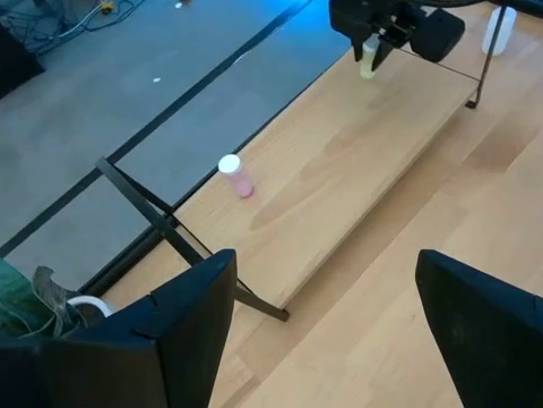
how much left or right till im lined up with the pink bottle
0.085 meters to the left
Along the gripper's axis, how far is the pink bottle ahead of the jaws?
0.326 meters
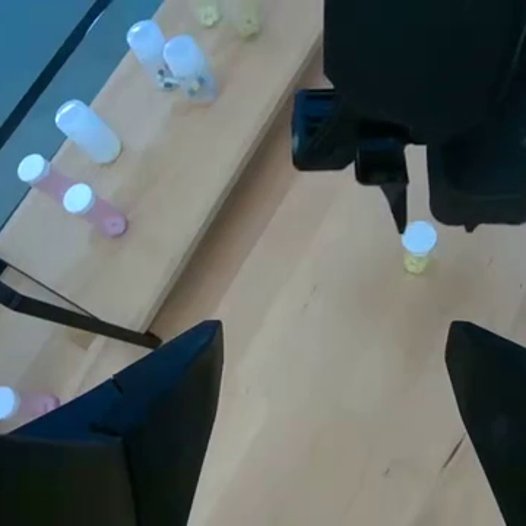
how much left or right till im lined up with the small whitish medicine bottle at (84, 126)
0.202 meters to the left
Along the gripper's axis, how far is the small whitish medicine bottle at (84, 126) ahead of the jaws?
0.354 meters
